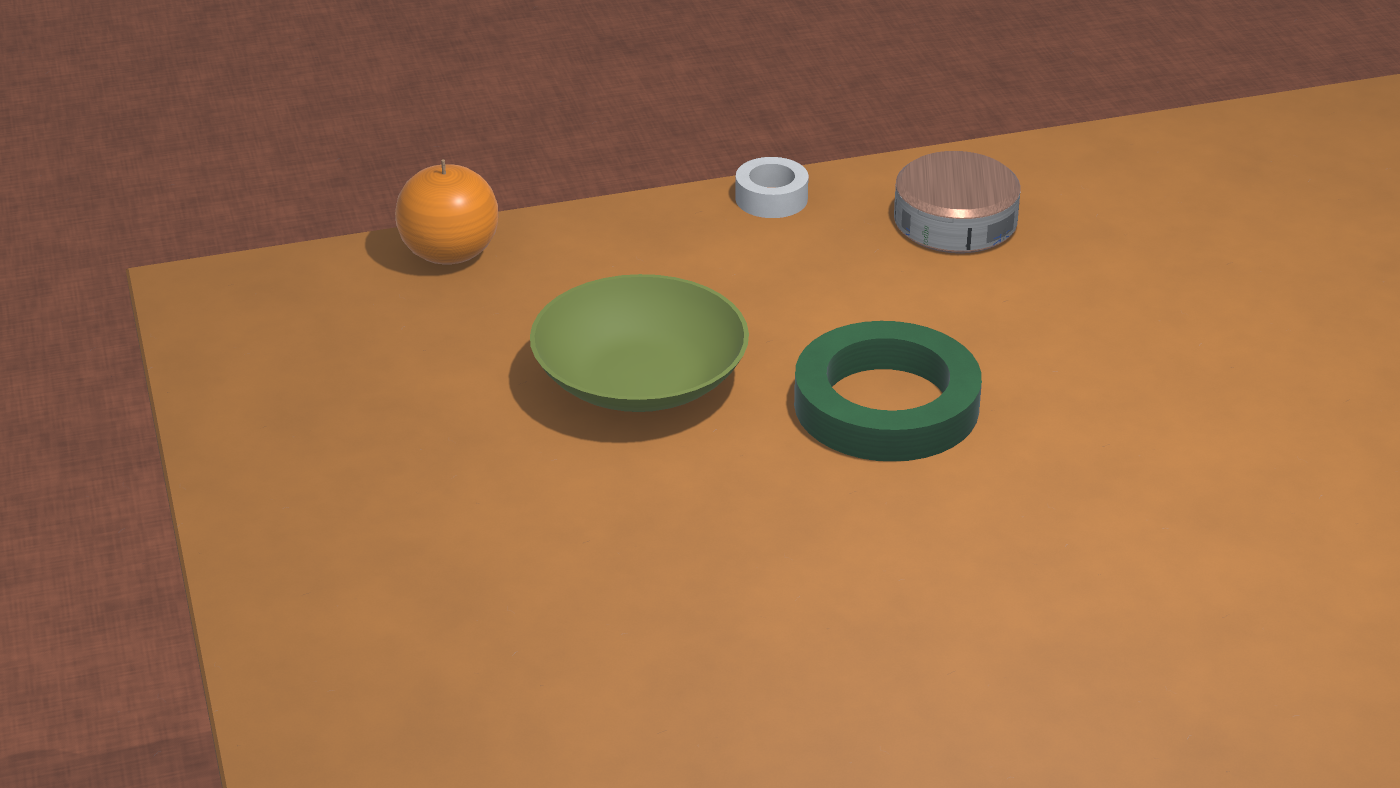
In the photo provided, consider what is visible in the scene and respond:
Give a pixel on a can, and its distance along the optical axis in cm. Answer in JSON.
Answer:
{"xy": [956, 201], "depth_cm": 165.1}

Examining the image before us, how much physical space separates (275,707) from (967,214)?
0.600m

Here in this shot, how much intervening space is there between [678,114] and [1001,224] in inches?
71.64

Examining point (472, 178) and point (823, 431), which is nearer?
point (823, 431)

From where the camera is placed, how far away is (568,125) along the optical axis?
3415 millimetres

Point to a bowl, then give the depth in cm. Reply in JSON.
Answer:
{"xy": [639, 341], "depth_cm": 157.3}

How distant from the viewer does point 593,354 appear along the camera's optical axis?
5.122 feet

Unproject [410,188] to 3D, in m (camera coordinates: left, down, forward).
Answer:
(0.192, -0.136, 1.624)

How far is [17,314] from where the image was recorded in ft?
9.976

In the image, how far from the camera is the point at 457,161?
10.948 feet

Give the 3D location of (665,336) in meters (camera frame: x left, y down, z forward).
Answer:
(0.022, -0.037, 1.574)

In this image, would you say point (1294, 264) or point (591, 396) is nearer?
point (591, 396)

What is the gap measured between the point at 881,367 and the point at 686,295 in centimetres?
13.4

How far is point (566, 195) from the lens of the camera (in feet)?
10.715

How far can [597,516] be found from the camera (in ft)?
4.712

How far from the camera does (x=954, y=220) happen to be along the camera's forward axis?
1.644 meters

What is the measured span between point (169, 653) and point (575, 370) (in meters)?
1.138

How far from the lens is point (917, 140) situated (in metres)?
3.382

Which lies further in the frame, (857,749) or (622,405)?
(622,405)
